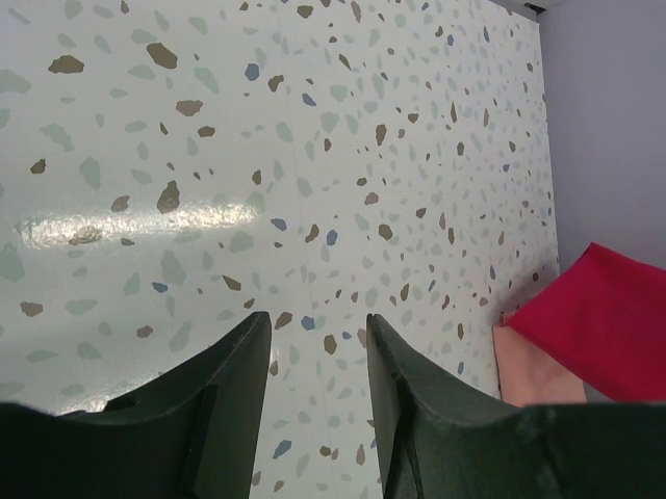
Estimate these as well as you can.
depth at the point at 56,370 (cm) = 24.5
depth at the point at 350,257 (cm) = 39.3
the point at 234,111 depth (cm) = 32.0
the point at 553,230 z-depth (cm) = 66.7
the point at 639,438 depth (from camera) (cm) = 3.2
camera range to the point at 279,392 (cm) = 34.1
